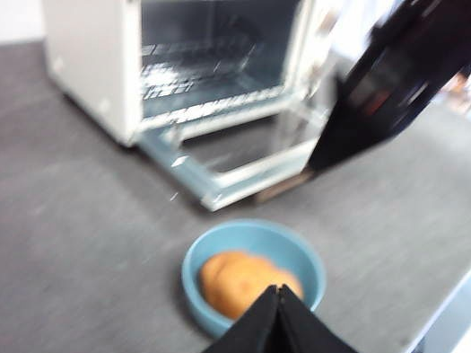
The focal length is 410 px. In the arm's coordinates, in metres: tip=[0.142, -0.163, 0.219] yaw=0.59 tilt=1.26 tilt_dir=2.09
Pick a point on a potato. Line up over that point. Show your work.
Potato: at (246, 283)
Where the gripper would land: below the picture
Offset right in the picture ≈ 0.003 m
Offset up in the picture ≈ 0.148 m
Picture right, in the arm's axes = (cos(yaw), sin(yaw)) = (cos(0.59), sin(0.59)) = (0.831, 0.556)
Picture up, in the arm's axes = (-sin(yaw), cos(yaw)) = (-0.556, 0.831)
Move = offset right × picture right + offset up × picture up = 0.003 × (0.831, 0.556) + 0.148 × (-0.556, 0.831) = (-0.080, 0.125) m
Goal = tip + move = (0.142, -0.163) + (-0.080, 0.125) = (0.062, -0.038) m
Length of the move = √((-0.080)² + 0.125²) = 0.148 m
Lined up to begin with (within 0.02 m)? 0.148 ≥ 0.02, so no
